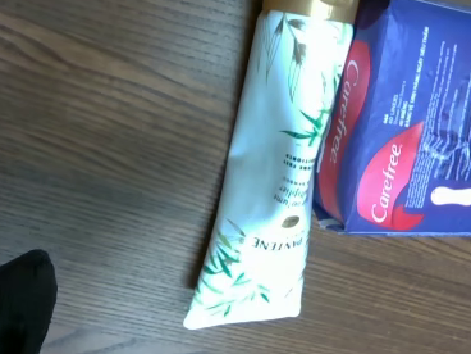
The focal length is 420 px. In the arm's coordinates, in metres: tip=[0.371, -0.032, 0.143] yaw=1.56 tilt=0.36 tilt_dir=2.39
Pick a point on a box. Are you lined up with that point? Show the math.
Box: pixel (438, 119)
Going straight down, the gripper lands at: (199, 138)
Error right in the image ≈ 0.112 m
Error up in the image ≈ 0.018 m
Image right, in the arm's axes = (cos(yaw), sin(yaw)) = (cos(1.56), sin(1.56)) = (0.011, 1.000)
Image up, in the arm's axes = (-sin(yaw), cos(yaw)) = (-1.000, 0.011)
Move = error right · image right + error up · image up = 0.112 · (0.011, 1.000) + 0.018 · (-1.000, 0.011) = (-0.017, 0.112) m
New position = tip + move = (0.371, -0.032) + (-0.017, 0.112) = (0.354, 0.080) m
Distance to move = √((-0.017)² + 0.112²) = 0.113 m
Lined up (within 0.02 m)? 0.113 ≥ 0.02, so no
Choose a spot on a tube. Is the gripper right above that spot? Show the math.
Tube: pixel (284, 191)
Going straight down, the gripper lands at: (199, 138)
Error right in the image ≈ 0.038 m
Error up in the image ≈ -0.019 m
Image right, in the arm's axes = (cos(yaw), sin(yaw)) = (cos(1.56), sin(1.56)) = (0.011, 1.000)
Image up, in the arm's axes = (-sin(yaw), cos(yaw)) = (-1.000, 0.011)
Move = error right · image right + error up · image up = 0.038 · (0.011, 1.000) + (-0.019) · (-1.000, 0.011) = (0.019, 0.038) m
New position = tip + move = (0.371, -0.032) + (0.019, 0.038) = (0.390, 0.006) m
Distance to move = √(0.019² + 0.038²) = 0.042 m
Lined up (within 0.02 m)? 0.042 ≥ 0.02, so no
